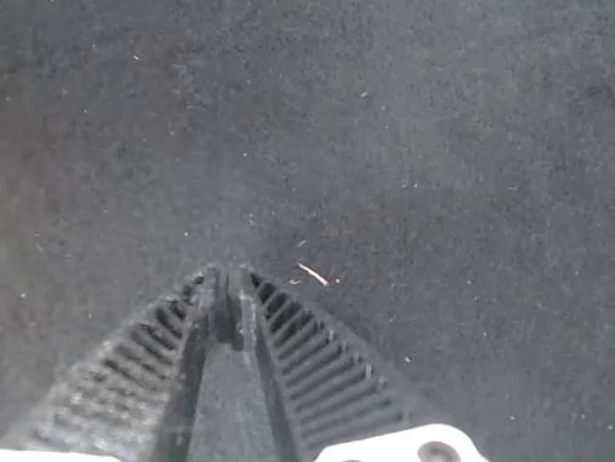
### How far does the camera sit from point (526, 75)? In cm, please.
15.0 cm

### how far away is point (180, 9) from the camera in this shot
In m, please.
0.147 m

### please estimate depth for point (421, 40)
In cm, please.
14.9 cm

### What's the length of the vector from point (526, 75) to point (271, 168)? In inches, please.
2.9 in

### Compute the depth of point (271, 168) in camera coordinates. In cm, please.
14.8 cm

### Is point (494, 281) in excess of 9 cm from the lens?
yep

